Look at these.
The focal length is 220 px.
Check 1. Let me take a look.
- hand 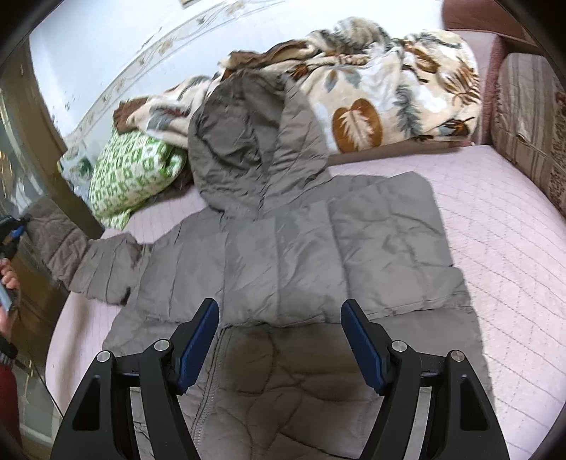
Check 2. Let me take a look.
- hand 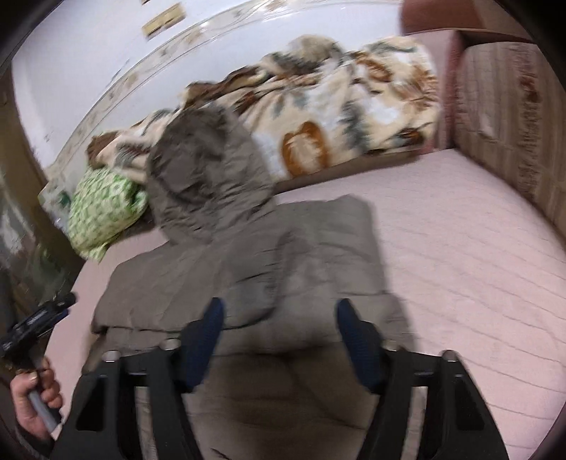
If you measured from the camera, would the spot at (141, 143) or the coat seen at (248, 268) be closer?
The nearer one is the coat seen at (248, 268).
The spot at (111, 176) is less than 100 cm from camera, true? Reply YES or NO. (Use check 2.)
YES
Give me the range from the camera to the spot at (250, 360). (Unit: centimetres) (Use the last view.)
About 19.4 cm from the camera.
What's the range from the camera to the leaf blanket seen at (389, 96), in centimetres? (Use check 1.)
Roughly 32.1 cm from the viewpoint.
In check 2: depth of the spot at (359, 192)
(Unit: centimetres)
It's 38.8 cm away.
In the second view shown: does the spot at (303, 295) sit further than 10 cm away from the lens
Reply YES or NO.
YES
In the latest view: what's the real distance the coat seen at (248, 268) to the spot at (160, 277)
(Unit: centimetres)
Approximately 13.4 cm.
